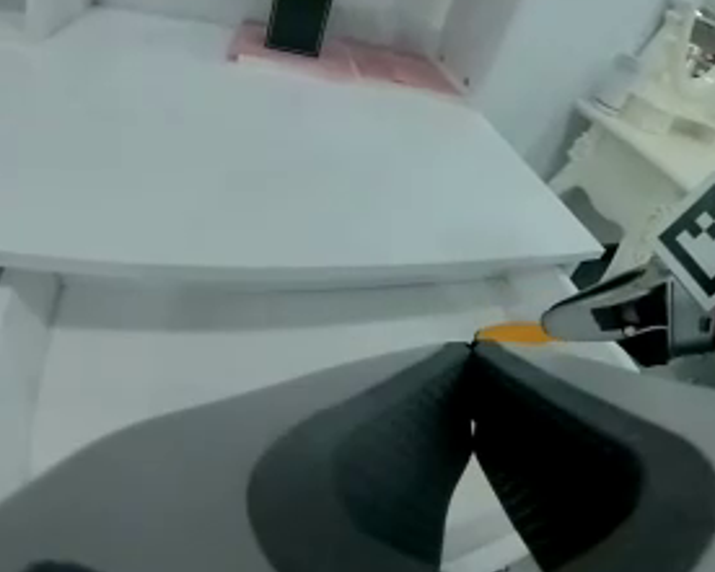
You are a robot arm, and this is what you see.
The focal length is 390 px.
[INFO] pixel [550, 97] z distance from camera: 90.9 centimeters
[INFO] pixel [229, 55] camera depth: 52.6 centimeters
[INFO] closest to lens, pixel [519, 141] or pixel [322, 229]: Pixel [322, 229]
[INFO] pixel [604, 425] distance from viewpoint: 6.5 centimeters
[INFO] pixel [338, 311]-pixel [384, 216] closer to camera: Pixel [384, 216]
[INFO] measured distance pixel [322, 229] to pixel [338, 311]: 13.2 centimeters
